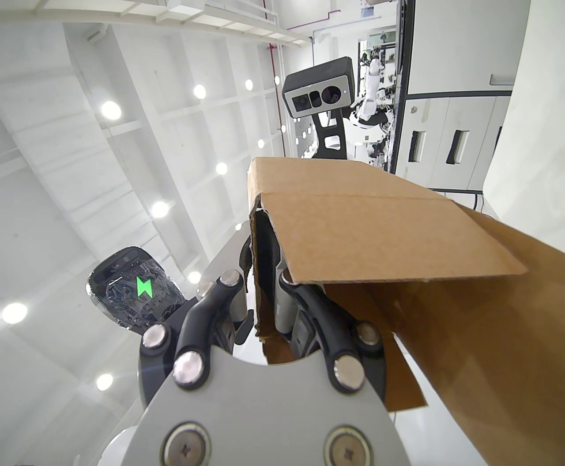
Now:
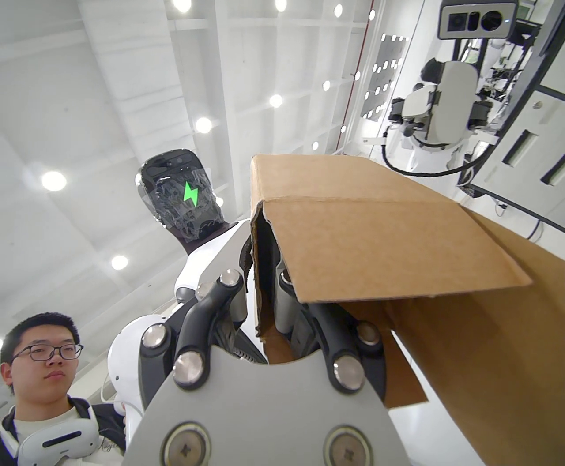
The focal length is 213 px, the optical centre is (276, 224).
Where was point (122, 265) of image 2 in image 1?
[108, 384]
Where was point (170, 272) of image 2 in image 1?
hidden
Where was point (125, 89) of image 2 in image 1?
[73, 200]
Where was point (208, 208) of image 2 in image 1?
[164, 295]
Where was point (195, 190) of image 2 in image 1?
[148, 282]
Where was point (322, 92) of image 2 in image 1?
[259, 150]
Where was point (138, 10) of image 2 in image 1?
[71, 128]
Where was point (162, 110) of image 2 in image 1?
[115, 209]
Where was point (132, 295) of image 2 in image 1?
[127, 414]
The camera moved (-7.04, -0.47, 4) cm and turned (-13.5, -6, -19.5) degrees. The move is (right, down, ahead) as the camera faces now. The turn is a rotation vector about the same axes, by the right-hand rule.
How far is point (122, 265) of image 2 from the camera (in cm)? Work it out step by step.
In image 1: (108, 384)
Lens distortion: too large to triangulate
Depth ≈ 401.0 cm
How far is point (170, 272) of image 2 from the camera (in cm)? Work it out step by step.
In image 1: hidden, so can't triangulate
Depth ≈ 447.2 cm
